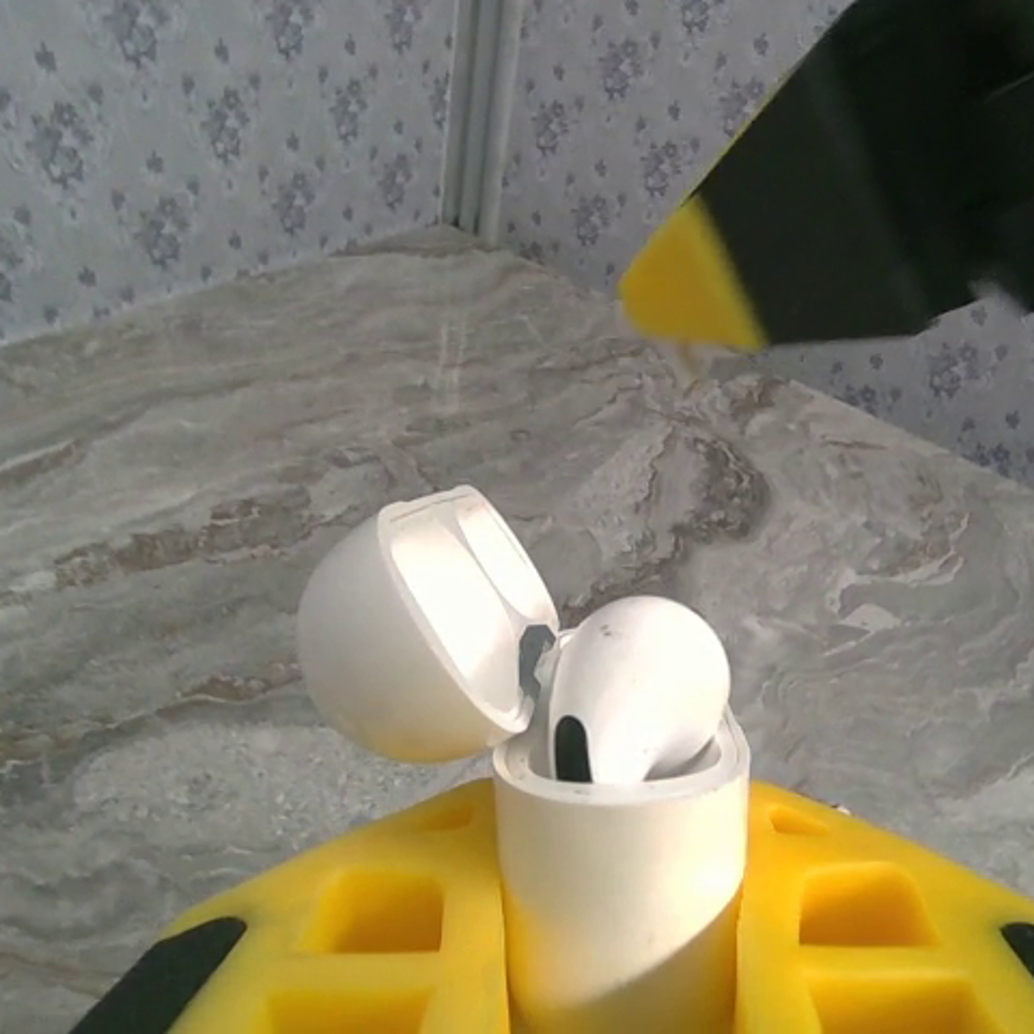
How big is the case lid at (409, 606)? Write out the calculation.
Actual span ~ 2.0 cm
Edges: (363, 524), (488, 748)
Span in pixels = sqrt((488 - 363)**2 + (748 - 524)**2) = 257 px
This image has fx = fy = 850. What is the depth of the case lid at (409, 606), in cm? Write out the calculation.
Depth = focal length * actual span / span in pixels = 850 * 2.0 / 257 = 6.6 cm
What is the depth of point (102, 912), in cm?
26.7
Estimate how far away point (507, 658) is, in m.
0.070
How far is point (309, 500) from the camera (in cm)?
44.1
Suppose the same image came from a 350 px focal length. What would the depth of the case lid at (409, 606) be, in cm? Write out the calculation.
Depth = focal length * actual span / span in pixels = 350 * 2.0 / 257 = 2.7 cm
